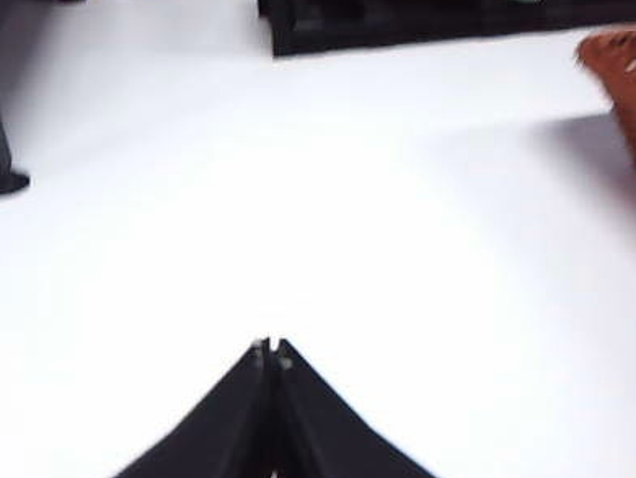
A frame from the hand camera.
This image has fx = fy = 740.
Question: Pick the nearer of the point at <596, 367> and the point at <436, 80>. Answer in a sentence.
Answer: The point at <596, 367> is closest.

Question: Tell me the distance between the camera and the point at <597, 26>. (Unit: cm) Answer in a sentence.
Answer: The depth is 59.6 cm.

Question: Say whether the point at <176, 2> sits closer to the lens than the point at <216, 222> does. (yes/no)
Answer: no

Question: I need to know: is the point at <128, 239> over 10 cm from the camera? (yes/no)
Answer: yes

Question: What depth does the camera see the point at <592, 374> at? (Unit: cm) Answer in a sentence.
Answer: The depth is 28.7 cm.

